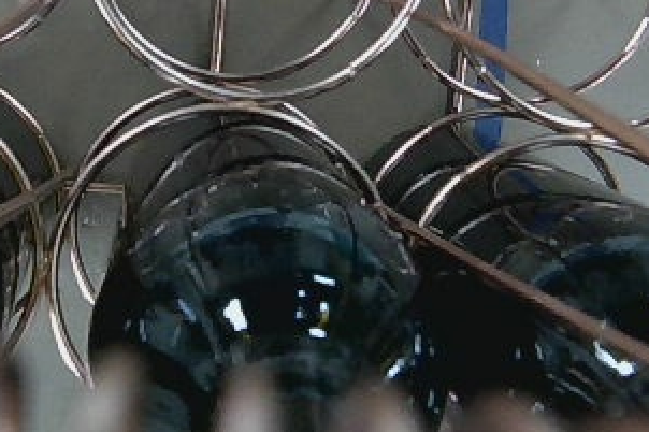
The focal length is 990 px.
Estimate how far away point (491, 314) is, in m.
0.217
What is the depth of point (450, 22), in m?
0.344
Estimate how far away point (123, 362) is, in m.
0.196
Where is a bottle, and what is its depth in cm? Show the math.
Pixel: (256, 256)
Opposite edges: (142, 428), (353, 188)
Apparent size = √((353 - 142)² + (428 - 188)²) = 320 px
Real size ≈ 6.7 cm
Distance = focal length · real size / apparent size = 990 · 6.7 / 320 = 20.7 cm
